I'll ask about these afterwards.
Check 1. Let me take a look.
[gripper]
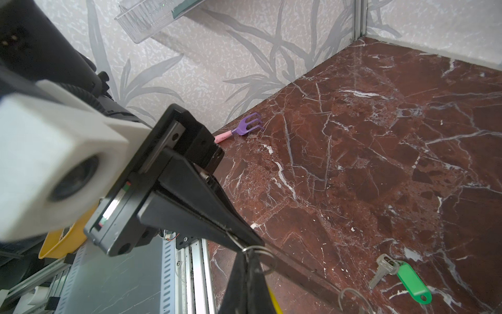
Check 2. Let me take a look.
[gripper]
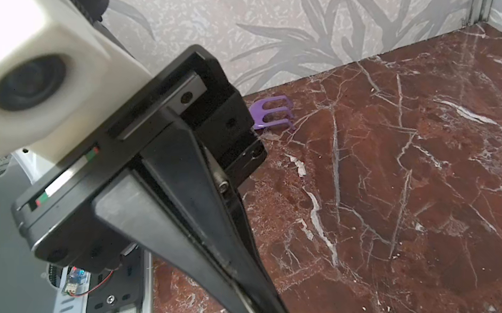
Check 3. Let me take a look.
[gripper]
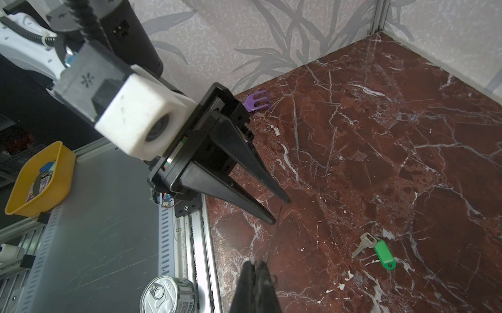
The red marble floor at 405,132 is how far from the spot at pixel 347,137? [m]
0.125 m

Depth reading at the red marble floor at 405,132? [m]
0.464 m

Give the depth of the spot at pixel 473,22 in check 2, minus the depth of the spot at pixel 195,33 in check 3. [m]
0.169 m

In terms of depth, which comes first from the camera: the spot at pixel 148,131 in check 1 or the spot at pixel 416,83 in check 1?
the spot at pixel 148,131 in check 1

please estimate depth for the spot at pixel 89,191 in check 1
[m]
0.066 m

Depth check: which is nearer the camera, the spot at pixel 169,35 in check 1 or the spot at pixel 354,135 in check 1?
the spot at pixel 354,135 in check 1

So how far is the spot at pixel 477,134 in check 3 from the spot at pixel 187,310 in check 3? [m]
0.675 m

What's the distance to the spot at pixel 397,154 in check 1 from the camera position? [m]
0.351 m

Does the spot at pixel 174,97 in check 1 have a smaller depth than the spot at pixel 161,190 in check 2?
no

